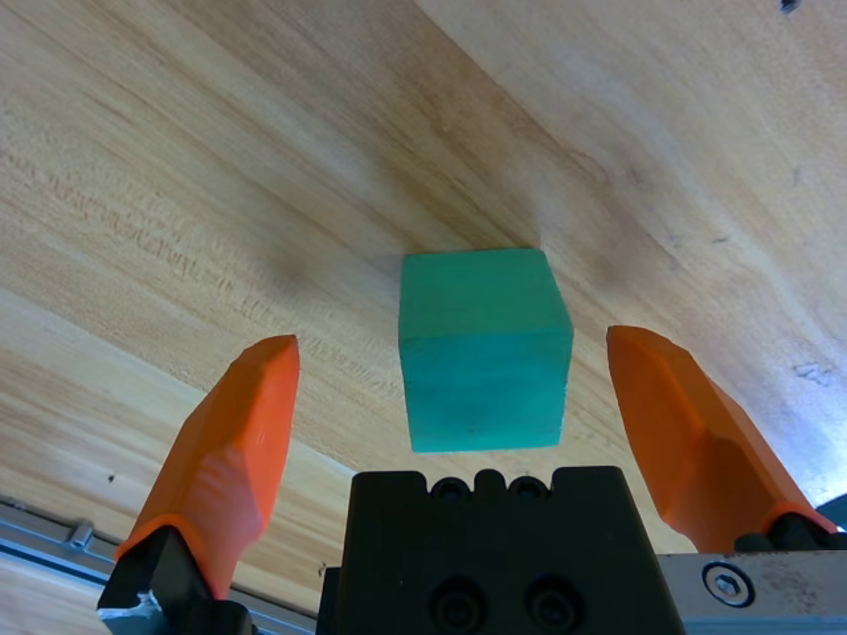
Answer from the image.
Before I pick it up, is the teal-green cube wider than 0.05 m?
Answer:
No
Camera-to-teal-green cube range? No need to be exact.
Answer:
0.12 m
